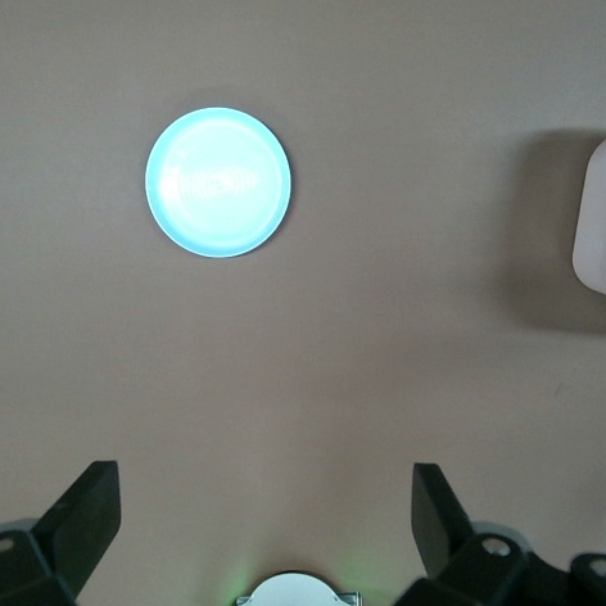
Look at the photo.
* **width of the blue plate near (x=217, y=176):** 7.2 in
